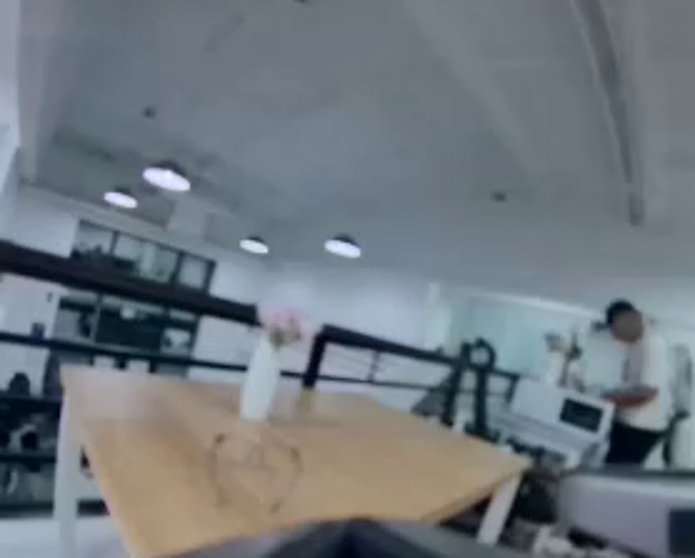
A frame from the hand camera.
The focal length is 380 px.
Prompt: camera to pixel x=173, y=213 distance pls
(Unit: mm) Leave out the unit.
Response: 6190

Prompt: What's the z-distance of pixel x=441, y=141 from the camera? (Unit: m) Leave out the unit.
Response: 4.286

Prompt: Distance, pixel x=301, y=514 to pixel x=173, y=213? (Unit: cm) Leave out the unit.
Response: 660.1

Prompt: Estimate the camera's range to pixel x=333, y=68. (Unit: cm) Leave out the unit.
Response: 349.6

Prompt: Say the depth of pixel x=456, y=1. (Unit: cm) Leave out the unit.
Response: 257.0

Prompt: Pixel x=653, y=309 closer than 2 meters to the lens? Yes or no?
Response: No

